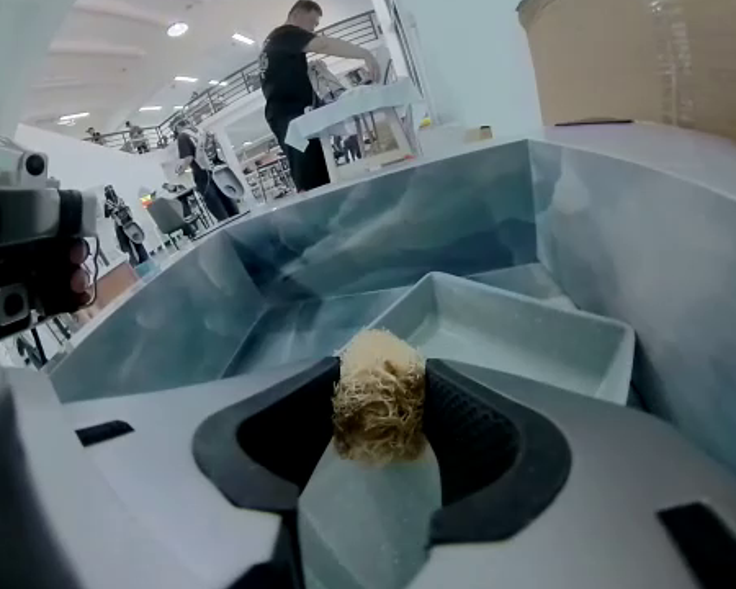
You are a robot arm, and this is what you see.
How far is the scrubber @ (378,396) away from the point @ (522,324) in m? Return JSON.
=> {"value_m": 0.127}
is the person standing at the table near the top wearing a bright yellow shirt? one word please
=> no
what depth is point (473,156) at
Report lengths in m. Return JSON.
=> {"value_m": 0.182}
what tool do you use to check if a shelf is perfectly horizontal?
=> a spirit level
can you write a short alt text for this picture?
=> a gripper with black fingers holds a tan, stringy scrubber over a sink in a big, bright workspace.
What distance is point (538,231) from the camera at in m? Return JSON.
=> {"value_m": 0.209}
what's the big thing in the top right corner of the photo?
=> it's a brown cardboard box.
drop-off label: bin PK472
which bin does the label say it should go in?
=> it should go in bin PK472.
